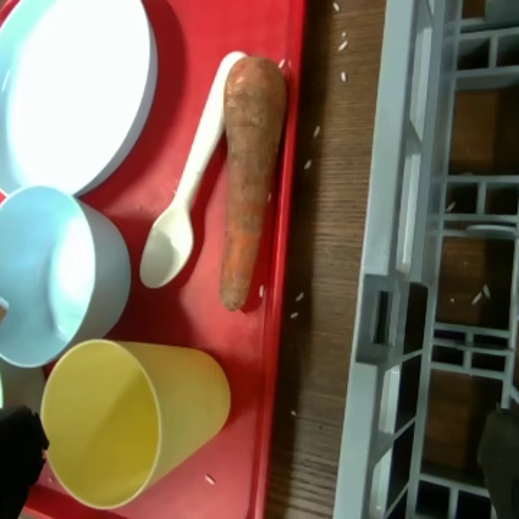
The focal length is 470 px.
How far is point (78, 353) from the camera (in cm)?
22.9
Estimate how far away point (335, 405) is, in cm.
25.5
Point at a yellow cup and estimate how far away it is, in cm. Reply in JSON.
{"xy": [137, 397], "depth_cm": 27.8}
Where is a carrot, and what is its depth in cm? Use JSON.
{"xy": [255, 85], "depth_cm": 25.7}
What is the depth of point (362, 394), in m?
0.154
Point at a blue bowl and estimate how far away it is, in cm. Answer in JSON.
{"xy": [54, 254], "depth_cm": 35.2}
